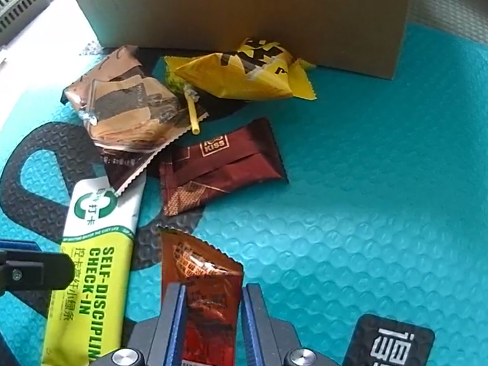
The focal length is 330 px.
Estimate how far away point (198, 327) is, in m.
0.117
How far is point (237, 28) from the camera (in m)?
0.184
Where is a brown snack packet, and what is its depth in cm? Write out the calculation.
Position in the image: (201, 173)
Edges: (161, 184), (277, 148)
Size in the image = √((277 − 161)² + (184 − 148)²) = 121 px
Physical size ≈ 6.5 cm
Distance from the camera = focal length × physical size / size in the image = 330 × 6.5 / 121 = 17.7 cm
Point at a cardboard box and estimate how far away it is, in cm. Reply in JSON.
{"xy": [336, 5], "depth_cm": 14.3}
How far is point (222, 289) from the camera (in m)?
0.114
